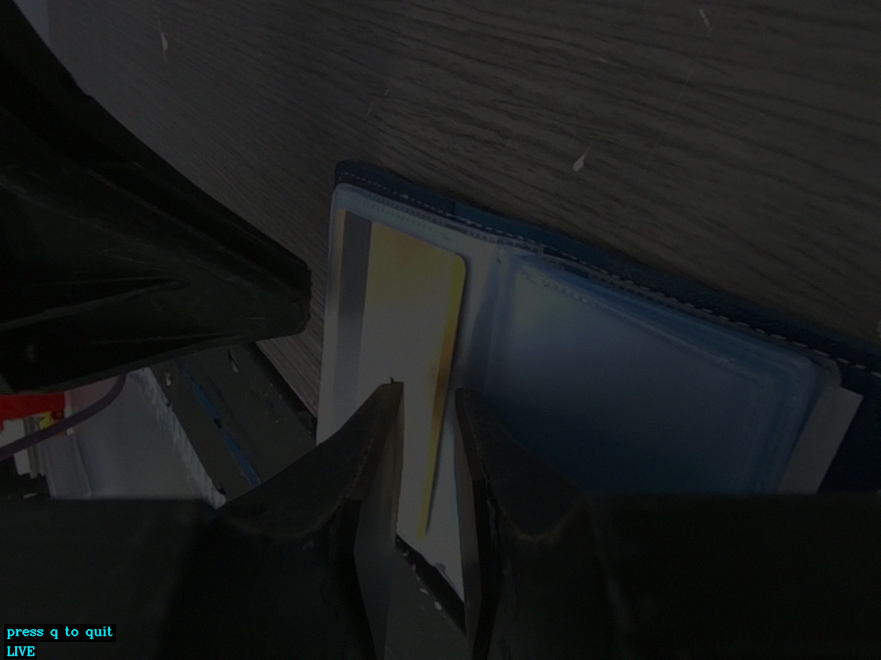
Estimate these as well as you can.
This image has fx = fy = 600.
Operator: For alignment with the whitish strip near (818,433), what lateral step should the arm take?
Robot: Estimate: 2.4 inches right.
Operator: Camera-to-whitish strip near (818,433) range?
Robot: Close to 3.6 inches.
